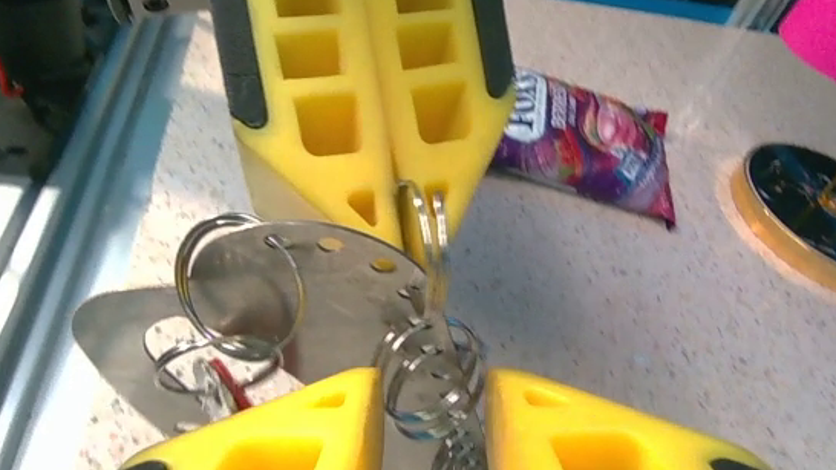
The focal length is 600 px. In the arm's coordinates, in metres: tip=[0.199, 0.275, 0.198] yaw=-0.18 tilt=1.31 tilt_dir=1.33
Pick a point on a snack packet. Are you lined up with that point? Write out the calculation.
Snack packet: pixel (571, 138)
Going straight down, the gripper lands at: (417, 432)
Offset right in the picture ≈ 0.144 m
Offset up in the picture ≈ 0.299 m
Picture right, in the arm's axes = (cos(yaw), sin(yaw)) = (cos(-0.18), sin(-0.18)) = (0.984, -0.179)
Picture up, in the arm's axes = (-sin(yaw), cos(yaw)) = (0.179, 0.984)
Move = offset right × picture right + offset up × picture up = 0.144 × (0.984, -0.179) + 0.299 × (0.179, 0.984) = (0.195, 0.268) m
New position = tip + move = (0.199, 0.275) + (0.195, 0.268) = (0.394, 0.543) m
Length of the move = √(0.195² + 0.268²) = 0.331 m
Lined up (within 0.02 m)? 0.331 ≥ 0.02, so no
